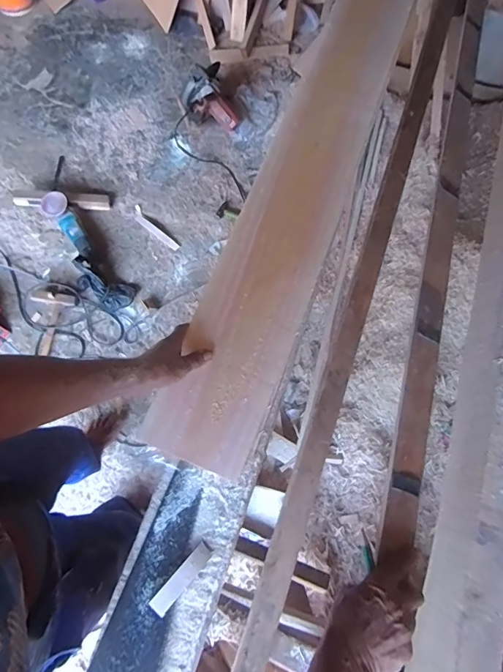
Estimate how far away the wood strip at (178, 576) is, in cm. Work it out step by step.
Endpoints: (209, 546), (154, 612)
Real size: about 12.0 cm
Size in the image = sqrt((209 - 154)^2 + (612 - 546)^2) = 86 px
Focal length: about 410 px
Distance from the camera = focal length * real size / size in the image = 410 * 12.0 / 86 = 57.2 cm
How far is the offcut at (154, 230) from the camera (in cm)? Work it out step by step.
Endpoints: (134, 214), (178, 249)
Real size: about 21.0 cm
Size in the image = sqrt((178 - 134)^2 + (249 - 214)^2) = 56 px
Distance from the camera = focal length * real size / size in the image = 410 * 21.0 / 56 = 153.8 cm
